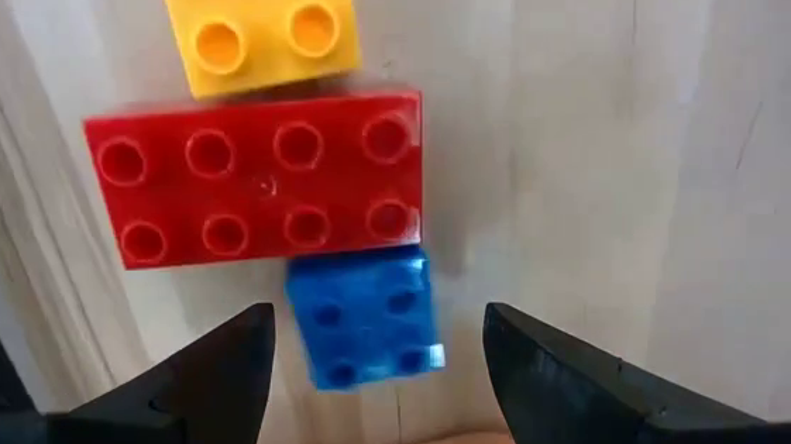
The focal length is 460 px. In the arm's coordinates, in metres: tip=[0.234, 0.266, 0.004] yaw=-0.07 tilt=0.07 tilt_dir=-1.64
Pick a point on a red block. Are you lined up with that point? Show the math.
Red block: at (257, 179)
Going straight down, the gripper lands at: (385, 326)
Gap right in the picture ≈ -0.027 m
Gap up in the picture ≈ 0.038 m
Picture right, in the arm's axes = (cos(yaw), sin(yaw)) = (cos(-0.07), sin(-0.07)) = (0.998, -0.070)
Picture up, in the arm's axes = (-sin(yaw), cos(yaw)) = (0.070, 0.998)
Move = gap right · picture right + gap up · picture up = -0.027 · (0.998, -0.070) + 0.038 · (0.070, 0.998) = (-0.024, 0.040) m
New position = tip + move = (0.234, 0.266) + (-0.024, 0.040) = (0.210, 0.306) m
Distance to move = √((-0.024)² + 0.040²) = 0.047 m
Lined up (within 0.02 m)? 0.047 ≥ 0.02, so no
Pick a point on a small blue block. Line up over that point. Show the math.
Small blue block: at (361, 320)
Going straight down, the gripper lands at: (385, 326)
Gap right in the picture ≈ -0.007 m
Gap up in the picture ≈ 0.008 m
Picture right, in the arm's axes = (cos(yaw), sin(yaw)) = (cos(-0.07), sin(-0.07)) = (0.998, -0.070)
Picture up, in the arm's axes = (-sin(yaw), cos(yaw)) = (0.070, 0.998)
Move = gap right · picture right + gap up · picture up = -0.007 · (0.998, -0.070) + 0.008 · (0.070, 0.998) = (-0.006, 0.008) m
New position = tip + move = (0.234, 0.266) + (-0.006, 0.008) = (0.228, 0.274) m
Distance to move = √((-0.006)² + 0.008²) = 0.010 m
Lined up before the move (within 0.02 m)? 0.010 < 0.02, so yes
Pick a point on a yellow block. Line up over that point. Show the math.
Yellow block: at (264, 40)
Going straight down, the gripper lands at: (385, 326)
Gap right in the picture ≈ -0.023 m
Gap up in the picture ≈ 0.063 m
Picture right, in the arm's axes = (cos(yaw), sin(yaw)) = (cos(-0.07), sin(-0.07)) = (0.998, -0.070)
Picture up, in the arm's axes = (-sin(yaw), cos(yaw)) = (0.070, 0.998)
Move = gap right · picture right + gap up · picture up = -0.023 · (0.998, -0.070) + 0.063 · (0.070, 0.998) = (-0.019, 0.064) m
New position = tip + move = (0.234, 0.266) + (-0.019, 0.064) = (0.215, 0.330) m
Distance to move = √((-0.019)² + 0.064²) = 0.067 m
Lined up before the move (within 0.02 m)? 0.067 ≥ 0.02, so no
